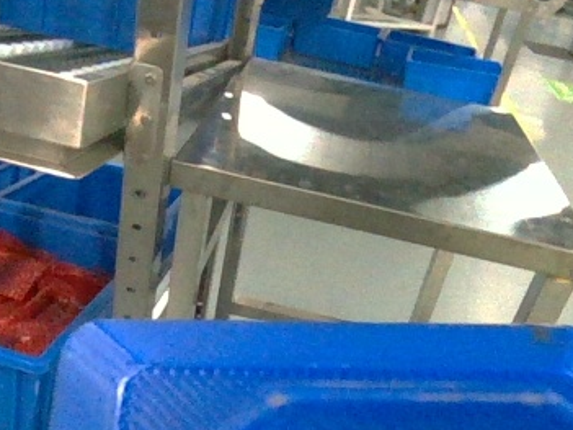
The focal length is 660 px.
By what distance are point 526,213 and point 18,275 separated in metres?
0.87

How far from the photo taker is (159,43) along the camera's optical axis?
2.443ft

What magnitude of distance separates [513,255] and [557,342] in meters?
0.80

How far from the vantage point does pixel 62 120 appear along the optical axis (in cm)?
65.1

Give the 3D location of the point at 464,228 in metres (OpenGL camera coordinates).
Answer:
(0.218, -0.017, -0.835)

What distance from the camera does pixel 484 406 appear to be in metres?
0.07

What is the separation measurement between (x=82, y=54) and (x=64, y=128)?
0.56 meters

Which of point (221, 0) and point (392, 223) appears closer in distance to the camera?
point (392, 223)

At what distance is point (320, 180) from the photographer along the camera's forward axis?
881 millimetres

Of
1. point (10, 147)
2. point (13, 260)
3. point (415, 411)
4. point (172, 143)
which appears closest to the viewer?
point (415, 411)

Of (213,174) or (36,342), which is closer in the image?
(213,174)

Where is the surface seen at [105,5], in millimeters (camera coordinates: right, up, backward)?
(-303, 349, -1098)

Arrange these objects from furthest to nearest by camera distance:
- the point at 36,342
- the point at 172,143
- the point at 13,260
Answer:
the point at 13,260 > the point at 36,342 > the point at 172,143

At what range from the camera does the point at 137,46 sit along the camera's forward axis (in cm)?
74.0

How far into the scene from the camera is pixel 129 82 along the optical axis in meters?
0.76

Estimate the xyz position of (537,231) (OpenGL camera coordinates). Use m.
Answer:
(0.316, -0.022, -0.863)

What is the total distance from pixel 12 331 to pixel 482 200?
0.74 m

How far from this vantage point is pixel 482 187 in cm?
96.9

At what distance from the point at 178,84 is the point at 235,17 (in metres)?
0.62

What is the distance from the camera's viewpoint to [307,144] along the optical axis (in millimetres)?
992

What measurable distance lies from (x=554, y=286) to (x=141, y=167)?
21.31 inches

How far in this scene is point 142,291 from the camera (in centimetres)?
89.3
